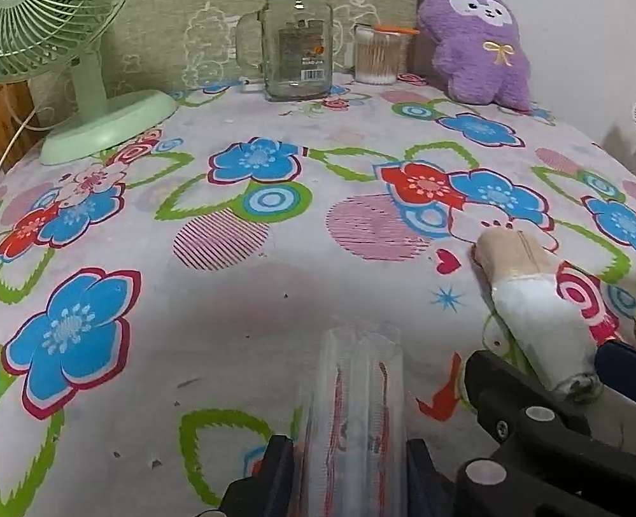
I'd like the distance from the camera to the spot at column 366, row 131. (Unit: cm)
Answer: 32.8 cm
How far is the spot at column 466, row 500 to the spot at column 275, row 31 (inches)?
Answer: 16.6 in
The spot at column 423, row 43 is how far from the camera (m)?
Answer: 0.469 m
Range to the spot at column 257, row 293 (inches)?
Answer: 7.0 in
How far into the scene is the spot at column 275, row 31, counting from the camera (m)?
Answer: 0.359 m
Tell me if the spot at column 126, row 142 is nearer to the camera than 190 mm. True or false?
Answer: false
